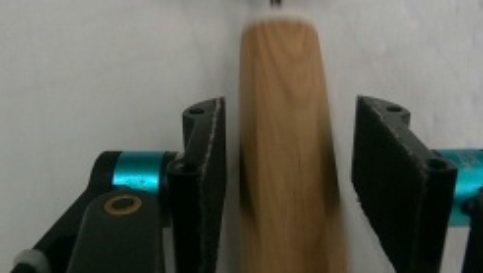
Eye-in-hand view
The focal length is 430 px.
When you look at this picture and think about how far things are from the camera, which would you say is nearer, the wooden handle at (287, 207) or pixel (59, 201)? wooden handle at (287, 207)
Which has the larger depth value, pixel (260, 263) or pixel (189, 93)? pixel (189, 93)
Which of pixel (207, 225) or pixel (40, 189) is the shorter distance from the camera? pixel (207, 225)
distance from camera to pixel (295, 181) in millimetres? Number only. 89
